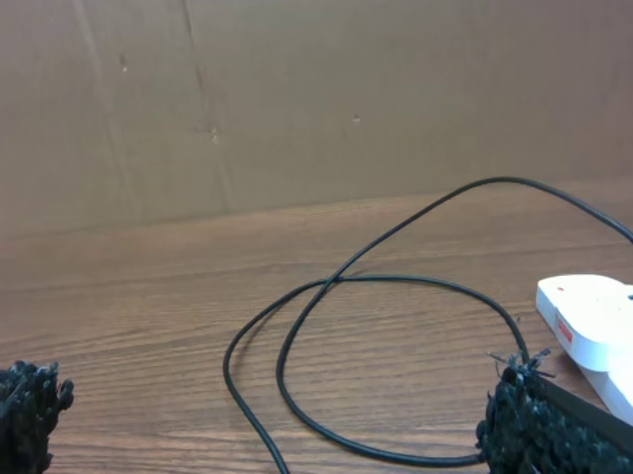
end effector advance needed to reach the white adapter: 138 mm
L/R of the white adapter w.r.t. gripper: Right
